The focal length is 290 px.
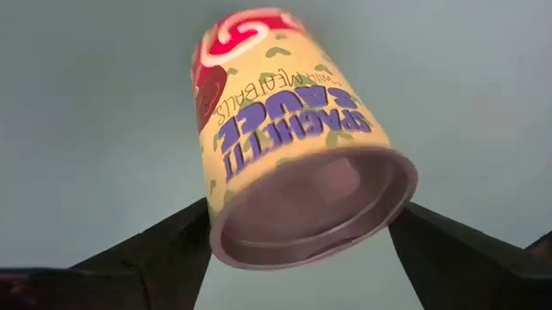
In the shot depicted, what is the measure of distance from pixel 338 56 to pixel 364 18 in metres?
0.02

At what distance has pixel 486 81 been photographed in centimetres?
18.2

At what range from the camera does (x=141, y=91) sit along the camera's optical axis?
14.3cm

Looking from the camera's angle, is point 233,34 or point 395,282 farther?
point 395,282

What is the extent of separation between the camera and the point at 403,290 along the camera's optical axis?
28.9 centimetres

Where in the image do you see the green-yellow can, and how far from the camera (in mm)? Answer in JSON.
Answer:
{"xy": [296, 148], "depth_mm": 69}

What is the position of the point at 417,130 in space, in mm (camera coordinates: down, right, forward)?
(-16, 94, 190)

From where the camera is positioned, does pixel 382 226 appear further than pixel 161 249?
Yes

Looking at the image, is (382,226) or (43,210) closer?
(382,226)

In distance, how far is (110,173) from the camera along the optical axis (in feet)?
0.53

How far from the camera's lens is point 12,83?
130 mm

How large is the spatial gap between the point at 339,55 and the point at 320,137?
10.1 centimetres

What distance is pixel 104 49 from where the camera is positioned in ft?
0.43

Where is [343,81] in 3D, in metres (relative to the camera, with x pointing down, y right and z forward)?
(-0.023, 0.021, 0.091)

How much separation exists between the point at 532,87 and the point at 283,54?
199 mm

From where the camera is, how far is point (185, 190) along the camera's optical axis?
17.6cm

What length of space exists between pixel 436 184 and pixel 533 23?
0.382 feet

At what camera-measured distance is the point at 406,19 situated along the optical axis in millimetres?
152
